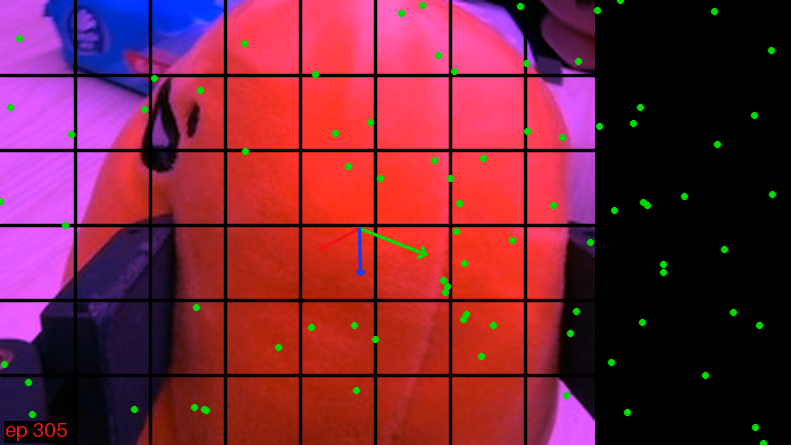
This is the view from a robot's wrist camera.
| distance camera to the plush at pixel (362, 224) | 3 in |
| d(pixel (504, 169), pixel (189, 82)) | 2 in |
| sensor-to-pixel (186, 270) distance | 3 in |
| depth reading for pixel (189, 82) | 3 in |
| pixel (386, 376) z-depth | 3 in |
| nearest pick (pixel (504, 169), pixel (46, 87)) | pixel (504, 169) |
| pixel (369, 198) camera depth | 3 in |
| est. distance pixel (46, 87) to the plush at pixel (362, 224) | 12 in |
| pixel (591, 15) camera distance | 7 in |
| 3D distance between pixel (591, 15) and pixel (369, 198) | 7 in |
